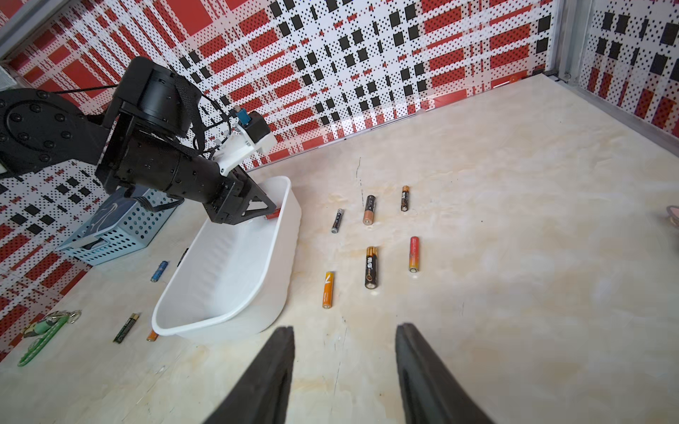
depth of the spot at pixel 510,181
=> 31.1 cm
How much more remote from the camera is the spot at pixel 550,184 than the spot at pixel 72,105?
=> 6.9 cm
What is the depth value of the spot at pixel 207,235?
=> 39.1 cm
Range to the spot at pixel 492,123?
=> 41.0 cm
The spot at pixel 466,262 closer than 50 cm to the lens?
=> yes
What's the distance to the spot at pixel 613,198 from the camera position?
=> 24.6 cm
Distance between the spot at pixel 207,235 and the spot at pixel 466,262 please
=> 38.1 cm
